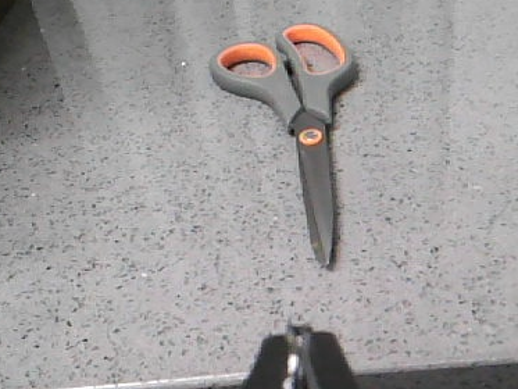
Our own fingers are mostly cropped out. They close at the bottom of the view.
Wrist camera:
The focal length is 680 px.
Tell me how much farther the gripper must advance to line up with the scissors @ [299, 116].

9.3 inches

